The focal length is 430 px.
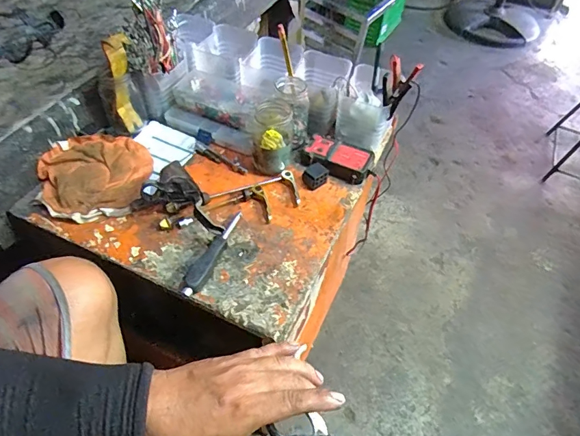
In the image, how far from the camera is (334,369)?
3.141 ft

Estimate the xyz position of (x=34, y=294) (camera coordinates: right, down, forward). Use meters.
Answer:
(-0.262, 0.079, 0.435)

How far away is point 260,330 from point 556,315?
0.911 m

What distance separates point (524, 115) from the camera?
5.314 ft

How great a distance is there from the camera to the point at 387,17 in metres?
1.844

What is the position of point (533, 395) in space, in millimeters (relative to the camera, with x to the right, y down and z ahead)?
(539, 394, 961)

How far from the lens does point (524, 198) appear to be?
1323mm

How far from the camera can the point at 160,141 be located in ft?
2.361

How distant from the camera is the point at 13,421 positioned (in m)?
0.363

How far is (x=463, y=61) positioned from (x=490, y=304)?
1.168 metres

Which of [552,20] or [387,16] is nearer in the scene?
[387,16]

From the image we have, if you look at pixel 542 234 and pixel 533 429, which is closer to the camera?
pixel 533 429

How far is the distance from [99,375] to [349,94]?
53.4 centimetres

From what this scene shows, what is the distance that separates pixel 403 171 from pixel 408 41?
770mm

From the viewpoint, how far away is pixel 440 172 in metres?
1.383

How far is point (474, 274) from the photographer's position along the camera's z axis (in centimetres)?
114.3

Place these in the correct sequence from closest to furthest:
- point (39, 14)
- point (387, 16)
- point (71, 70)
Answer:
point (71, 70) → point (39, 14) → point (387, 16)

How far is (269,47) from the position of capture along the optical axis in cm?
77.9

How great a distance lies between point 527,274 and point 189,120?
95.8cm

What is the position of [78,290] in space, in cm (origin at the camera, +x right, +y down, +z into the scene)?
(-22.7, 7.8, 45.6)

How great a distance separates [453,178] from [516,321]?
48.3 cm

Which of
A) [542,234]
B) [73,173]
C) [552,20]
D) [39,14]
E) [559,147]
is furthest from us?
[552,20]

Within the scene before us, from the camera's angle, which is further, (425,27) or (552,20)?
(552,20)
